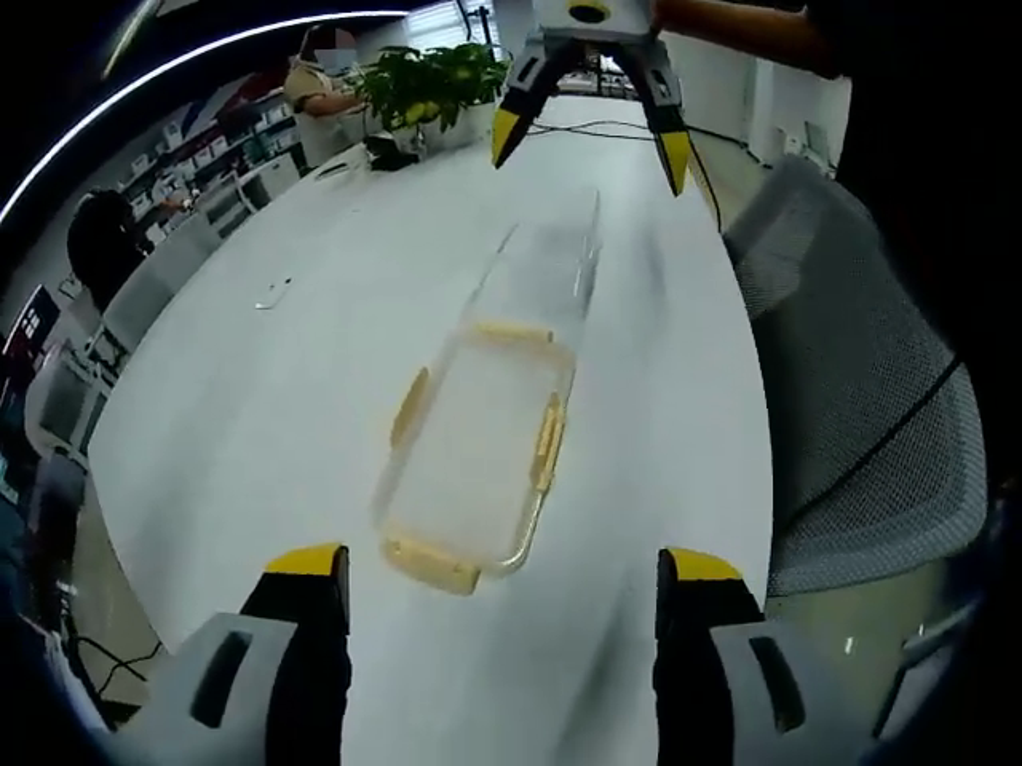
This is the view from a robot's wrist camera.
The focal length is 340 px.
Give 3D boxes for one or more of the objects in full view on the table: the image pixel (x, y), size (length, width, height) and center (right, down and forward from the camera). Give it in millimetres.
- clear plastic container: [476, 436]; [459, 118, 29]; [11, -69, 290] mm

